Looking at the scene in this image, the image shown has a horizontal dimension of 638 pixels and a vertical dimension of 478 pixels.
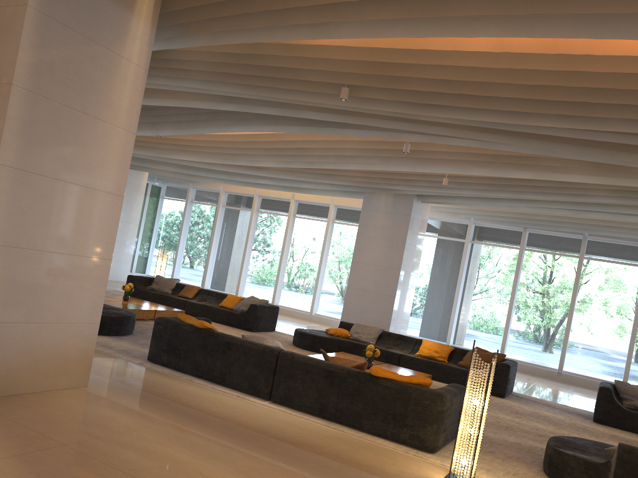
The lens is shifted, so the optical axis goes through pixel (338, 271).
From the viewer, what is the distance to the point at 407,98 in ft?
20.5

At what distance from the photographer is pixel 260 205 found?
57.7 ft

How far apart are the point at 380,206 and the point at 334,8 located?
27.4 ft

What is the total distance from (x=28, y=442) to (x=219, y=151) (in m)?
9.23

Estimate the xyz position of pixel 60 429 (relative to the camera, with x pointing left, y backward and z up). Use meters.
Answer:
(2.07, -4.12, -1.19)

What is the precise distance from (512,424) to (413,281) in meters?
6.45

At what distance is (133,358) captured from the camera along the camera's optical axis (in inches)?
272

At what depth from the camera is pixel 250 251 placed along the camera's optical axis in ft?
57.7

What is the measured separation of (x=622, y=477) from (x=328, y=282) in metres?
12.1

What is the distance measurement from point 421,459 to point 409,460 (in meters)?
0.16

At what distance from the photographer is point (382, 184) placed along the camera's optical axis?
11.8 m

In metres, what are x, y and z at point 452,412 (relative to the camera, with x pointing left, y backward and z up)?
(-1.13, -5.50, -1.42)

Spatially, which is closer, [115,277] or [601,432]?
[601,432]

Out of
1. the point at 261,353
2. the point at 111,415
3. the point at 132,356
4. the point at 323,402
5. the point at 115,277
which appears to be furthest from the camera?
the point at 115,277

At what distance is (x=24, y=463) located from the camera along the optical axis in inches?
136

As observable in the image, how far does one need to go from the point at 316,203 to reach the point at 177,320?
10.2 meters

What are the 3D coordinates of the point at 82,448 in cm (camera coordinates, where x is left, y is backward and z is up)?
(178, -385, -124)

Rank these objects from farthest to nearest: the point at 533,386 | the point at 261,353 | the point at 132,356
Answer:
1. the point at 533,386
2. the point at 132,356
3. the point at 261,353

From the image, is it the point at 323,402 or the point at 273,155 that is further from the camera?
the point at 273,155

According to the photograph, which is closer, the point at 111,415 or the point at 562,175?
the point at 111,415

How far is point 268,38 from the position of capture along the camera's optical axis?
16.6 ft

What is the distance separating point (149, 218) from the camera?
18898 millimetres

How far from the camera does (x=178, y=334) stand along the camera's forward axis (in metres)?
6.65
